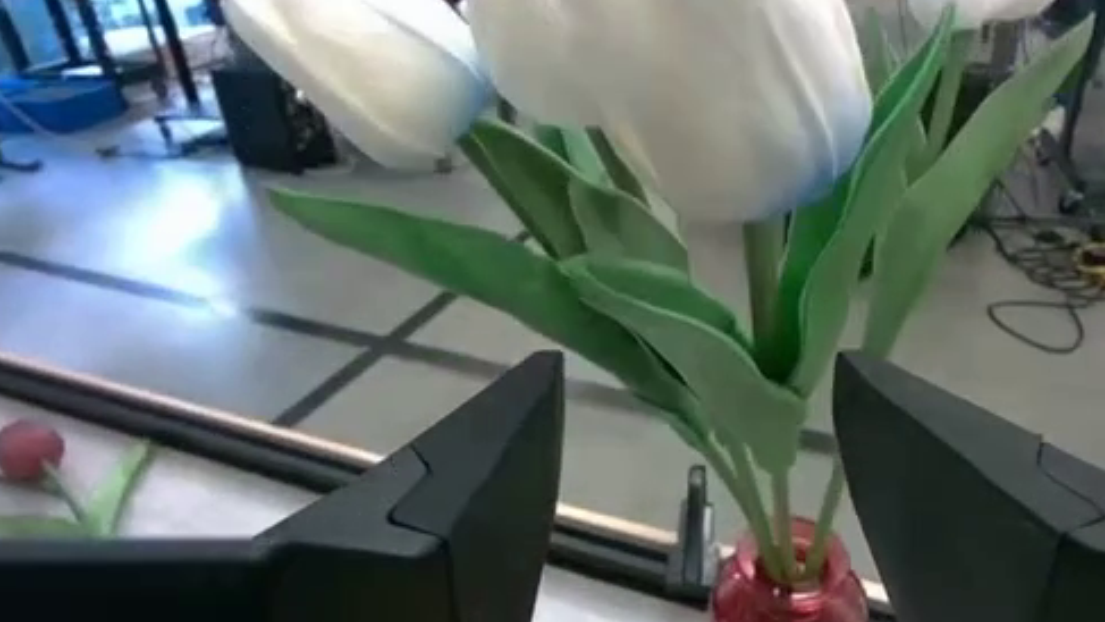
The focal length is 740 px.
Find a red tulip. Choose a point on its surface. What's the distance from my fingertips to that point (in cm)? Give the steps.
Where the fingertips would meet: at (718, 389), depth ≈ 10.9 cm
Red tulip: at (28, 448), depth ≈ 45.2 cm
Ahead = object depth - fingertip depth = 45.2 - 10.9 = 34.3 cm
Right of the fingertips ≈ -39.3 cm
Down from the fingertips ≈ 9.6 cm
Distance = √(ahead² + right² + down²) = √(34.3² + (-39.3)² + 9.6²) = 53.0 cm
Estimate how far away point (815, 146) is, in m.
0.100
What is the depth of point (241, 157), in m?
3.594
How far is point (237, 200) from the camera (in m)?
3.187
